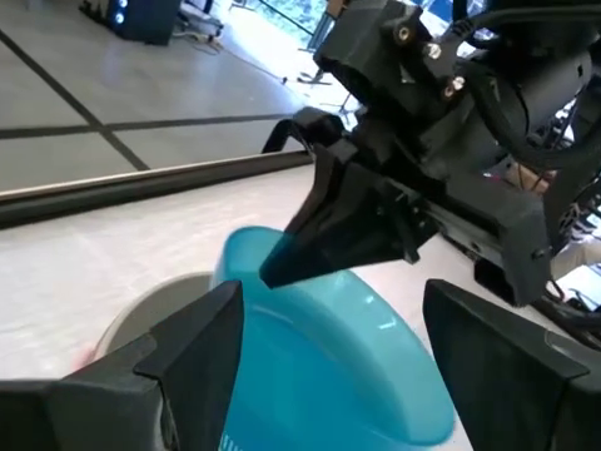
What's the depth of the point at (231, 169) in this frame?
54.8 cm
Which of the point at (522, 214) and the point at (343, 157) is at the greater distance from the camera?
The point at (343, 157)
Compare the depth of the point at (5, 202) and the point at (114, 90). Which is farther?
The point at (114, 90)
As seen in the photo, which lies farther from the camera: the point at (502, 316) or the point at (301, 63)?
The point at (301, 63)
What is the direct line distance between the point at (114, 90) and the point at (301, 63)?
229.5 cm
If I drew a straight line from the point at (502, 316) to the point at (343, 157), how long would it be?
13.4 cm
